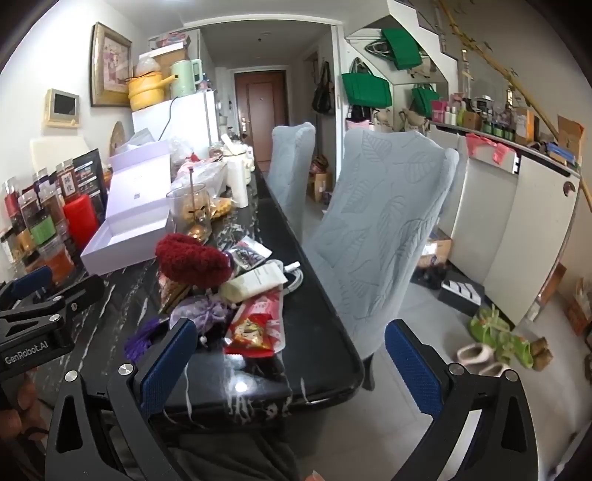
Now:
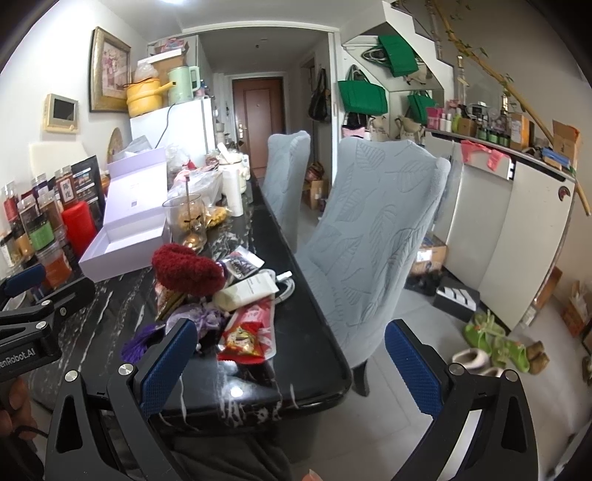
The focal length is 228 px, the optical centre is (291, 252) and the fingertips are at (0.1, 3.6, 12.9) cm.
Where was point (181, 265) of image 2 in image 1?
[186, 255]
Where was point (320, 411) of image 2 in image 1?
[329, 406]
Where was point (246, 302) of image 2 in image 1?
[254, 293]
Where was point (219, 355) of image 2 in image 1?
[226, 349]
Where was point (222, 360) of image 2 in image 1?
[229, 354]
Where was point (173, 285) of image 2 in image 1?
[178, 276]
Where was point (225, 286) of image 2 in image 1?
[232, 276]
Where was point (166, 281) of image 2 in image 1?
[170, 272]
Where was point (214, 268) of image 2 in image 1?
[221, 258]
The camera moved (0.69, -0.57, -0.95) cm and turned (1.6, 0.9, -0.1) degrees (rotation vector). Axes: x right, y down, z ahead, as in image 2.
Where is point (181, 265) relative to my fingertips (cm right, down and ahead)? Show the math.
Match in image 1: (186, 255)
Lens distortion: small
Corrected for the turn = (186, 255) rotated by (-1.6, -0.9, 0.1) degrees = (182, 261)
Disparity in y = 261 − 265 = -4 px, too small to triangulate
Estimated depth ≈ 24.3 cm
Right of the camera ≈ -12.7 cm
Down from the camera ≈ 1.4 cm
From the fingertips = (right, down, depth) − fingertips = (-12.7, 1.4, 24.3) − (0.1, 3.6, 12.9) = (-12.8, -2.2, 11.4) cm
Would closing now pinch that exact spot? no
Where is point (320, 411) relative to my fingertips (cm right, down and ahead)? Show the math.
Match in image 1: (329, 406)
Lens distortion: too large to triangulate
Estimated depth ≈ 20.5 cm
Right of the camera ≈ 3.3 cm
Down from the camera ≈ 17.4 cm
From the fingertips = (right, down, depth) − fingertips = (3.3, 17.4, 20.5) − (0.1, 3.6, 12.9) = (3.2, 13.8, 7.6) cm
Would closing now pinch that exact spot? no
